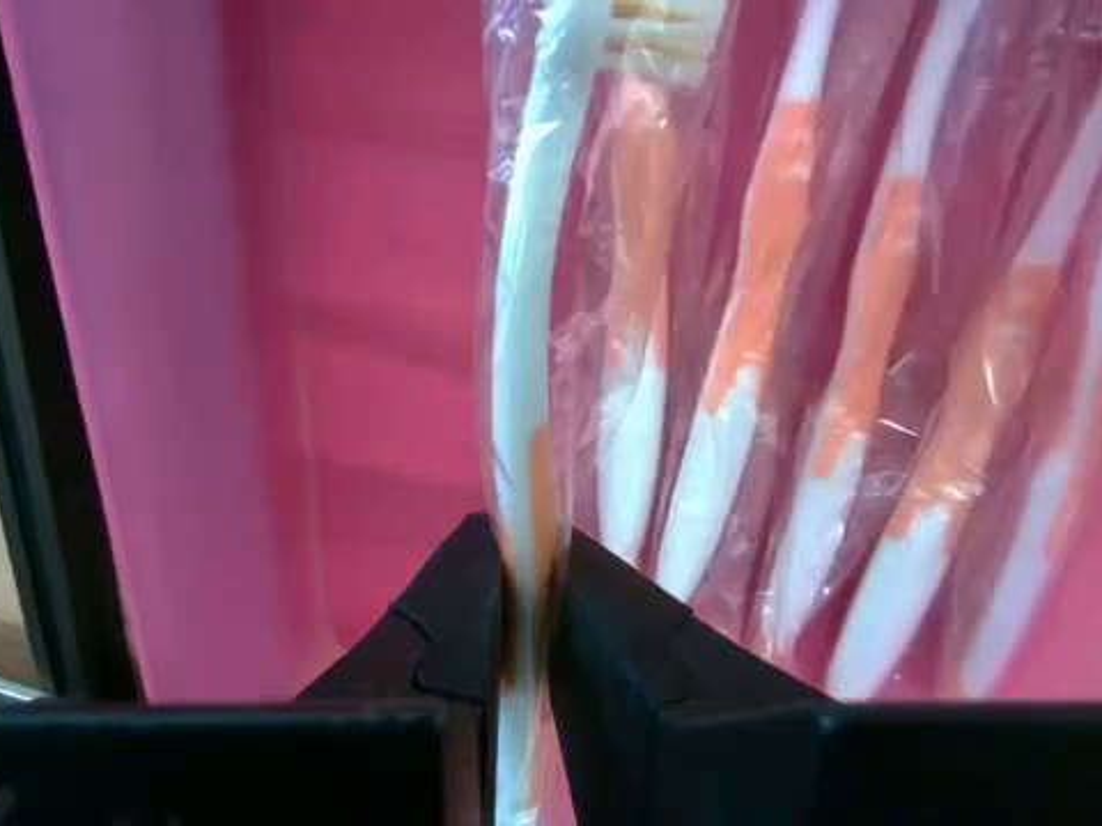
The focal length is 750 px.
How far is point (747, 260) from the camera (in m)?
0.14
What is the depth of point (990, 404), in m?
0.14
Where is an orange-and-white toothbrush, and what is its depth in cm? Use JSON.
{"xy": [990, 368], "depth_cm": 14.2}
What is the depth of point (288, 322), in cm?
17.9
